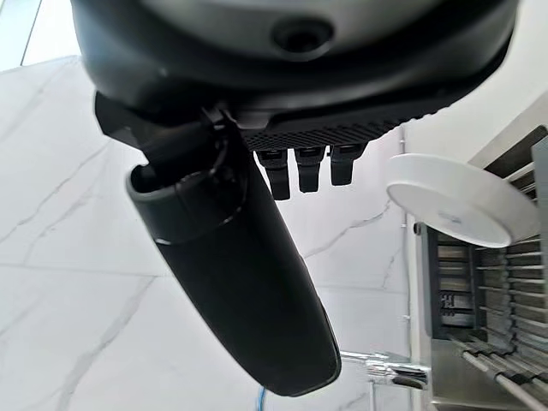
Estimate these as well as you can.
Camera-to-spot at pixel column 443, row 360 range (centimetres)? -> 41.2 centimetres.
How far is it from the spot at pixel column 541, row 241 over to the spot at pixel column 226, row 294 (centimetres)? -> 21.1 centimetres.
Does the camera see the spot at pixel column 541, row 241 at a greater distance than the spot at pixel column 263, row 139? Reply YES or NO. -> YES.
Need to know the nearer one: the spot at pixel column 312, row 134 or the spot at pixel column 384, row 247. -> The spot at pixel column 312, row 134.
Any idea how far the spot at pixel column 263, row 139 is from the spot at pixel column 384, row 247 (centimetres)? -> 59.9 centimetres.
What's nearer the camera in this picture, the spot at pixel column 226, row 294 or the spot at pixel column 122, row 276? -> The spot at pixel column 226, row 294.
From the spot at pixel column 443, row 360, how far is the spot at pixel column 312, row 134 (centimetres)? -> 49.9 centimetres.
